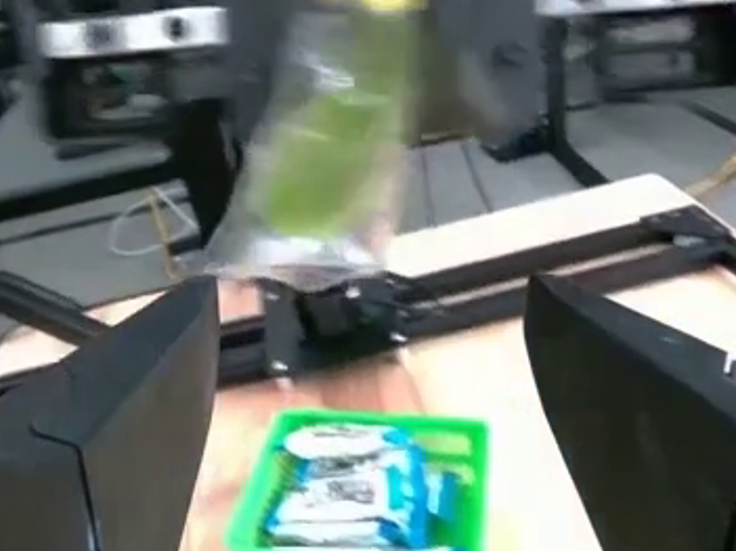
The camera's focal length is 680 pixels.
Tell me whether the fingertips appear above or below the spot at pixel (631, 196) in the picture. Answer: below
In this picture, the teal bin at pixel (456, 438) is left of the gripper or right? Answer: right
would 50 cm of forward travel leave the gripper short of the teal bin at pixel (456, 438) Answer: no
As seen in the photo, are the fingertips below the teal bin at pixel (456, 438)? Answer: no
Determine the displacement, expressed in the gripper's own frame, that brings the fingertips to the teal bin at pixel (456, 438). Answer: 8.1 cm right; 25.9 cm down; 26.5 cm forward
